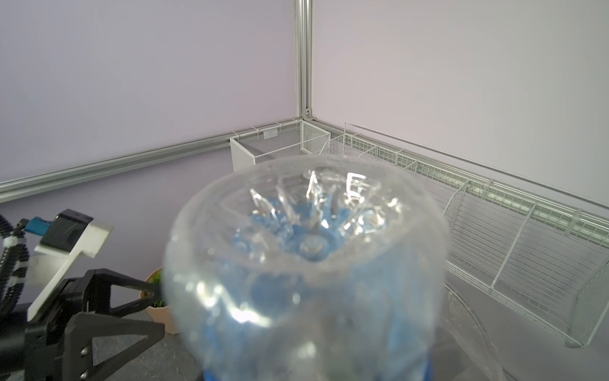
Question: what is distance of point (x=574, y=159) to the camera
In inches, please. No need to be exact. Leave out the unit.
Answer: 15

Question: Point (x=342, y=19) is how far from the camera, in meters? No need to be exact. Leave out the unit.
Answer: 0.63

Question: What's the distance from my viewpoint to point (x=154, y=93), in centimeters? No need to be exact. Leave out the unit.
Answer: 58

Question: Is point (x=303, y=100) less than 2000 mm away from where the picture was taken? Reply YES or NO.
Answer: YES

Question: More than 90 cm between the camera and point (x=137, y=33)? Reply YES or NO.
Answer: NO

